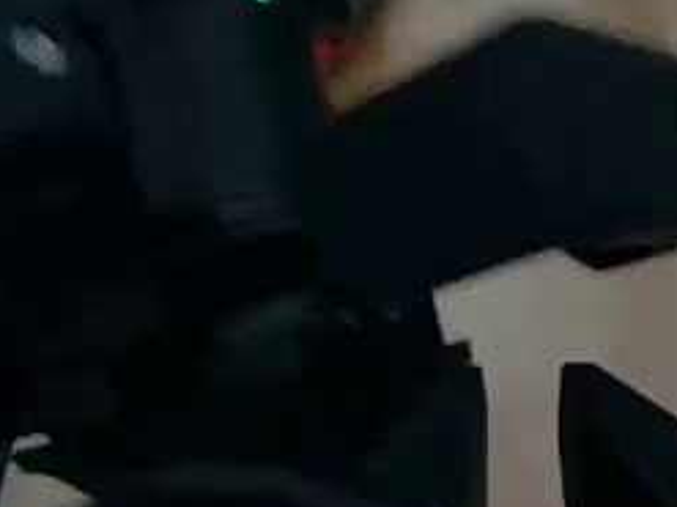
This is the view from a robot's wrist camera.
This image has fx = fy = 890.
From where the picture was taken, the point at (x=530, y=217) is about four inches away.
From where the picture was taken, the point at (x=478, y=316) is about seventeen inches away.
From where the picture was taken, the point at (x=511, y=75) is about four inches away.
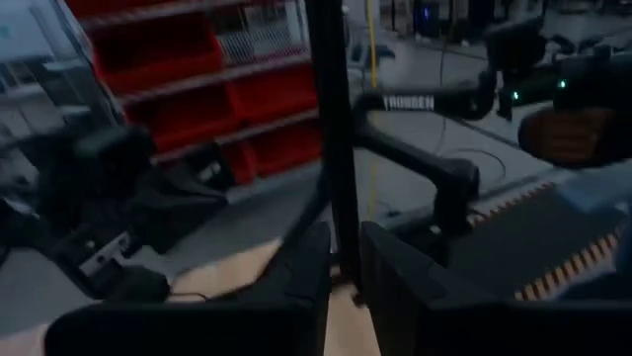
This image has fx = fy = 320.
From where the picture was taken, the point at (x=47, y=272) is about seventy-five inches away.
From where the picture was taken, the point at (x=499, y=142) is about ninety-one inches away.
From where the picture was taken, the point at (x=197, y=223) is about eleven inches away.
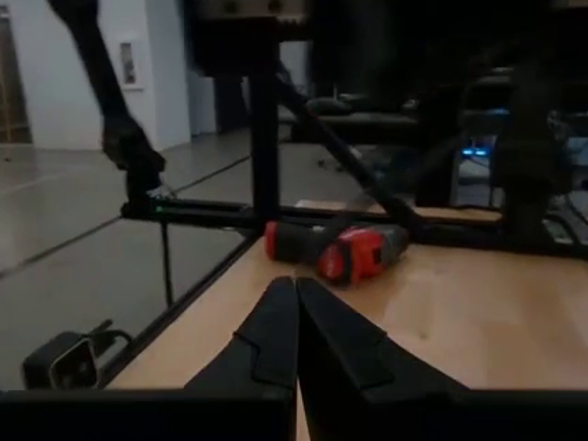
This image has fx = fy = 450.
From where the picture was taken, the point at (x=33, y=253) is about ninety-six inches away.
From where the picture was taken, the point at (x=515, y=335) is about seventeen inches away.
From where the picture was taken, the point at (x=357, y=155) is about twenty-six inches away.
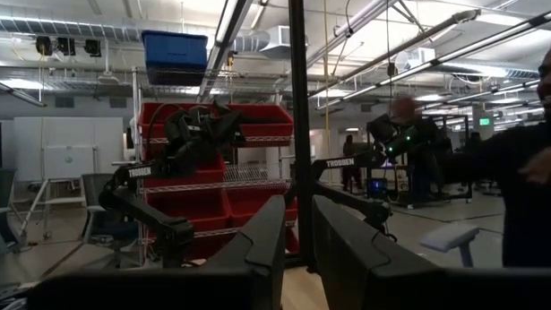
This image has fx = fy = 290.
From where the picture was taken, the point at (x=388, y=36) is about one hundred fifty-eight inches away.
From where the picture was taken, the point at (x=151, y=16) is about one hundred forty-six inches away.
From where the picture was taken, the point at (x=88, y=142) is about one hundred sixty-seven inches away.
